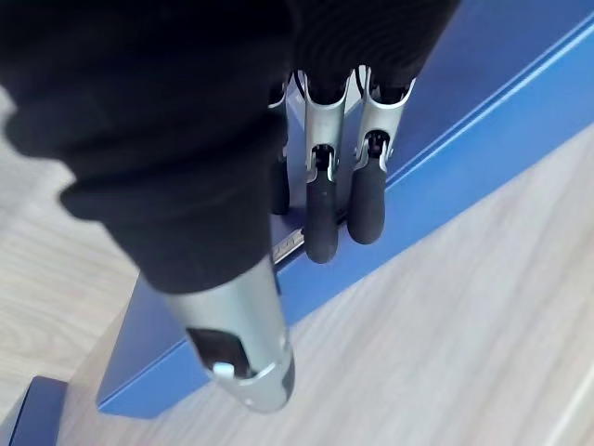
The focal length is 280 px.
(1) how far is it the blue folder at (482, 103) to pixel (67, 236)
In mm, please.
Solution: 389mm
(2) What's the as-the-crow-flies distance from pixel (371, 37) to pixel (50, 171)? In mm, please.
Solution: 351mm
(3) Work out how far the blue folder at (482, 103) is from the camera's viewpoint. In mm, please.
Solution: 124mm
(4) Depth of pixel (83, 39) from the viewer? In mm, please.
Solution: 36mm
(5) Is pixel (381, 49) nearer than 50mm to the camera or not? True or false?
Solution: false
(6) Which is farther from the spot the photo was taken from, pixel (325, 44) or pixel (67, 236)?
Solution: pixel (67, 236)
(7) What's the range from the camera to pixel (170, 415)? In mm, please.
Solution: 225mm
